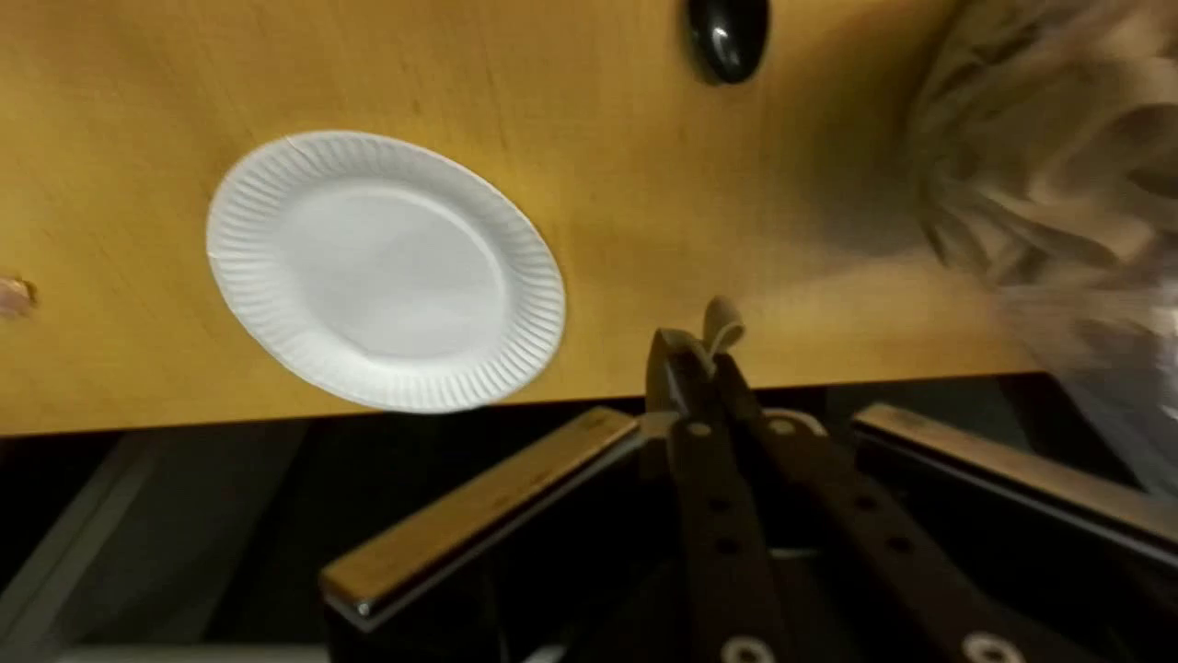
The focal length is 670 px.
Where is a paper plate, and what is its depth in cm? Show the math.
Position in the image: (386, 273)
Opposite edges: (218, 190), (550, 356)
Span in pixels = sqrt((550 - 218)^2 + (356 - 190)^2) = 371 px
Physical span: about 22.2 cm
Distance = focal length * physical span / span in pixels = 670 * 22.2 / 371 = 40.1 cm
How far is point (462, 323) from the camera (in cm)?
45.2
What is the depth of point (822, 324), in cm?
43.0
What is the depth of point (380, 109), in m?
0.358
